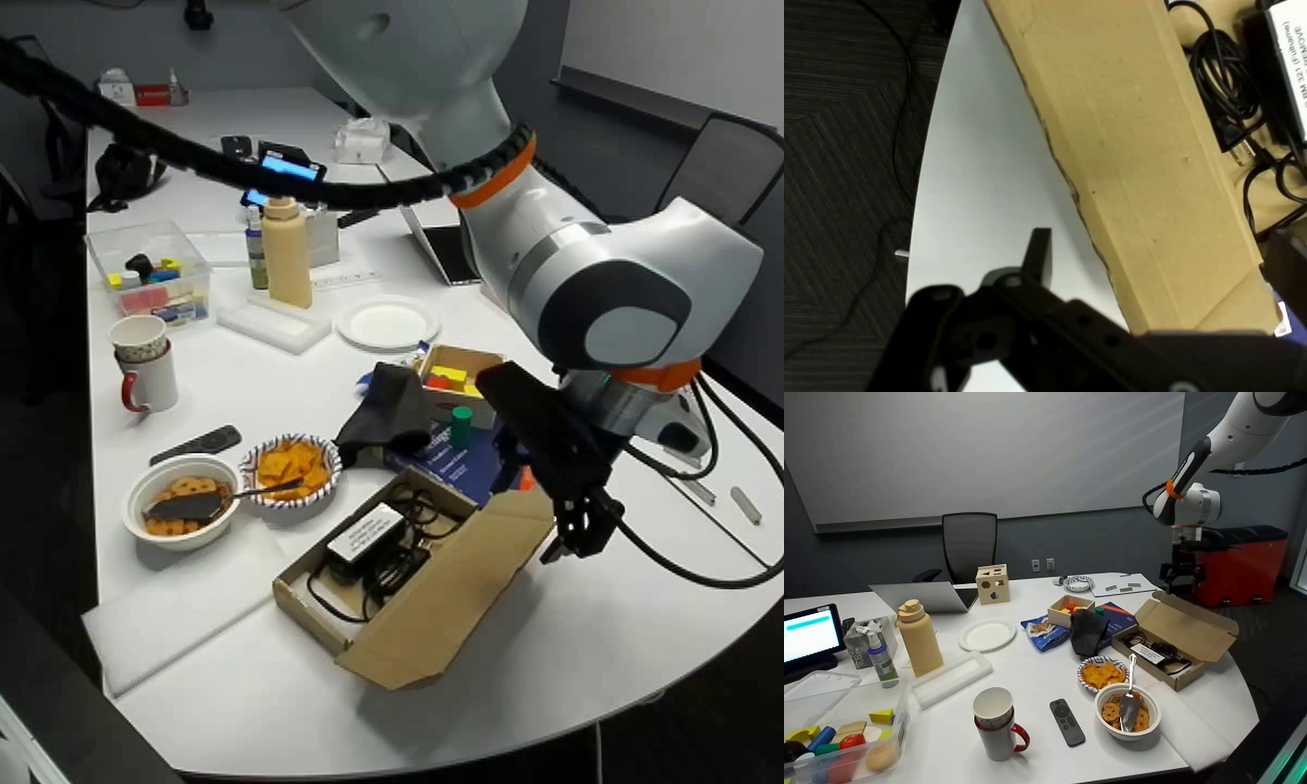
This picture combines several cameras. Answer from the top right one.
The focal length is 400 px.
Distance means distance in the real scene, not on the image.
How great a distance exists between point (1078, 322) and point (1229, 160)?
26.0 centimetres

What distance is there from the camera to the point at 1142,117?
0.814ft

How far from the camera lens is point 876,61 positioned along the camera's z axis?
105.0cm

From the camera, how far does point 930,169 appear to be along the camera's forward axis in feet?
1.065

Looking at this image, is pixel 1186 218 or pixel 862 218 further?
pixel 862 218

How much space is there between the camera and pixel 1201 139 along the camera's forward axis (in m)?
0.269

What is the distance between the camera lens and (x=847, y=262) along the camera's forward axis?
1.106m

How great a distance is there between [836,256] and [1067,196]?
3.169 ft

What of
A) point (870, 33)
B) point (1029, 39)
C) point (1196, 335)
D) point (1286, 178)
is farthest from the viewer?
point (870, 33)

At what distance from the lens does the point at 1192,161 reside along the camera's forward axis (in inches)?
10.34

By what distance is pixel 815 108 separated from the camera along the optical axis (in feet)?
3.470

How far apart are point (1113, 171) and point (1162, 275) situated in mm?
71

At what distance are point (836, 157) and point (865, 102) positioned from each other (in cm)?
15.7

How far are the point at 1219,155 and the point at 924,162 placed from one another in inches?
8.79

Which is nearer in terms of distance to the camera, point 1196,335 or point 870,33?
point 1196,335

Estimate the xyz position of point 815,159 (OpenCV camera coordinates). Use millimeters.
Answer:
(-580, -92, 1072)

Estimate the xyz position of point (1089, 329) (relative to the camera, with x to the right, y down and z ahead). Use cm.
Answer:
(1.0, 2.9, 8.8)

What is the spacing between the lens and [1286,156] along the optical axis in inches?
11.35

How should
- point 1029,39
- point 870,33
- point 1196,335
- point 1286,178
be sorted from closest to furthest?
point 1196,335 < point 1029,39 < point 1286,178 < point 870,33

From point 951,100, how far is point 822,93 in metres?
0.898

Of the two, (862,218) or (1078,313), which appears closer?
(1078,313)

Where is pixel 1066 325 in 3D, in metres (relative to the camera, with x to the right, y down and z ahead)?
(0.005, 0.029, 0.089)

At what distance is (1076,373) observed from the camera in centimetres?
8.6
